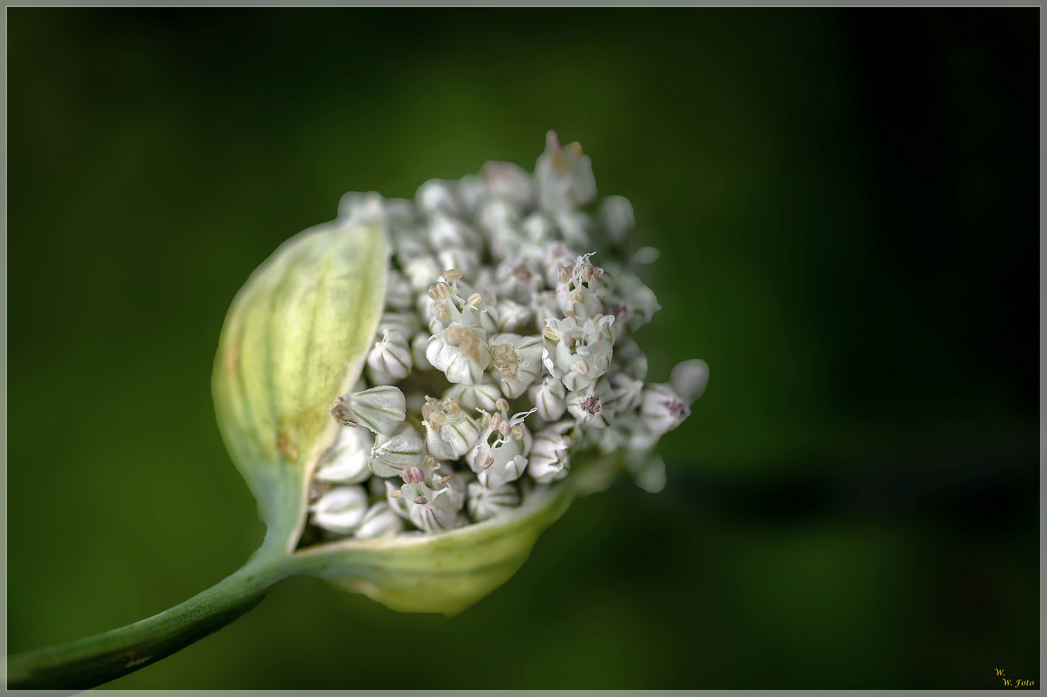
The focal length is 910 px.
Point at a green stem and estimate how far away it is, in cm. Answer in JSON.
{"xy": [148, 634], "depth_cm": 7.0}
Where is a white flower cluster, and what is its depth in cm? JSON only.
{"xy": [495, 351], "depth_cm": 8.1}
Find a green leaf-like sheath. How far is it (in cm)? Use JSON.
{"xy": [297, 362], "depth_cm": 8.5}
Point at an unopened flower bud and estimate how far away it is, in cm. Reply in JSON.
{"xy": [563, 176], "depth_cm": 10.0}
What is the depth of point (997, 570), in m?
0.122
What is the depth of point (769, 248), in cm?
13.7
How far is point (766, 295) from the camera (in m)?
0.133
